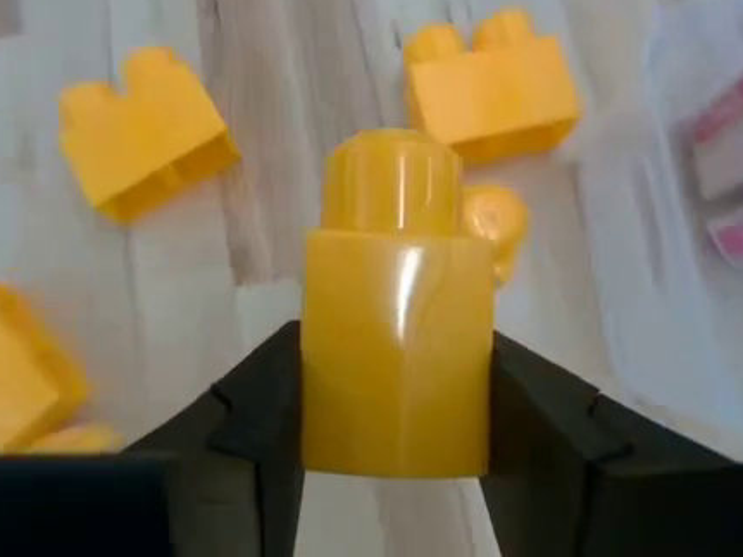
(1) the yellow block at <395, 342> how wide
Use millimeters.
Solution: About 31mm across.
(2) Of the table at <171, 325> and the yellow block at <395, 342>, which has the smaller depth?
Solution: It's the yellow block.
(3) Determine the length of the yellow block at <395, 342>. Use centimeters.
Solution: That's around 5.7cm.
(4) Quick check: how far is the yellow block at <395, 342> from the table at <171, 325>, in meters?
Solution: My estimate is 0.179m.
